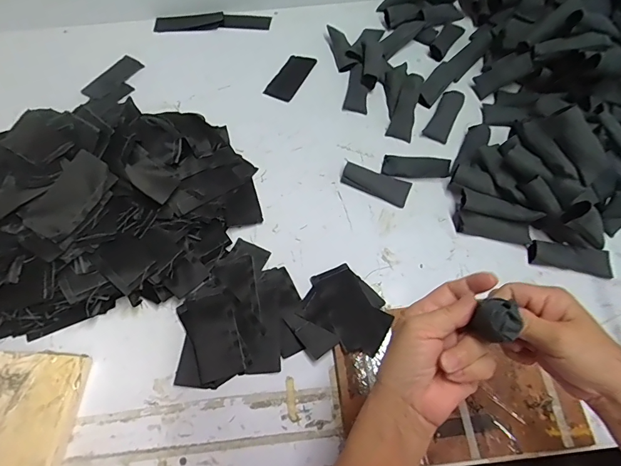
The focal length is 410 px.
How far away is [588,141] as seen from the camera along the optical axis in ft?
1.744

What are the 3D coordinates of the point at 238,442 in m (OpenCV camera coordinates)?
(-0.083, 0.241, 0.472)

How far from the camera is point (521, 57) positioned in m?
0.659

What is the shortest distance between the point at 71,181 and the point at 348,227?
376 mm

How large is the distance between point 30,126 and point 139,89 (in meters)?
0.217

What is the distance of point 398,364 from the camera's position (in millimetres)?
294

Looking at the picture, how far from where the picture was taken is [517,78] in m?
0.693

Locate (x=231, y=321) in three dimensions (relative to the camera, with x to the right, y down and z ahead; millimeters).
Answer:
(-101, 114, 529)

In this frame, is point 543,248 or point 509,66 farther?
point 509,66

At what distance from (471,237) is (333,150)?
0.256m

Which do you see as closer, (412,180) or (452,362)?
(452,362)

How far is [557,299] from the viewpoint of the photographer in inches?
12.67

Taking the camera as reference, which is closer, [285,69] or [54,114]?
[54,114]

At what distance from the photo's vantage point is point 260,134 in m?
0.698

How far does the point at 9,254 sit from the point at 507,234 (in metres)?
0.642

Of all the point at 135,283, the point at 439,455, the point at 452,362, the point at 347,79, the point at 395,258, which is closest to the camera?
the point at 452,362

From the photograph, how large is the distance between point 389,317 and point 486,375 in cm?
22.0

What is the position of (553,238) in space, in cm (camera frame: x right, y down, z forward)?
(34.4, 0.8, 58.0)

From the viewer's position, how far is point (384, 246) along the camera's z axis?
23.20 inches

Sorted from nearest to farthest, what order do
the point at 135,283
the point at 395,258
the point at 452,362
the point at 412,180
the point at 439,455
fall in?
1. the point at 452,362
2. the point at 439,455
3. the point at 135,283
4. the point at 395,258
5. the point at 412,180

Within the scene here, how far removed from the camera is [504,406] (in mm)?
472

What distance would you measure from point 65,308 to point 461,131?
62.7 centimetres

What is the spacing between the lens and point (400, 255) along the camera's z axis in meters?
0.578
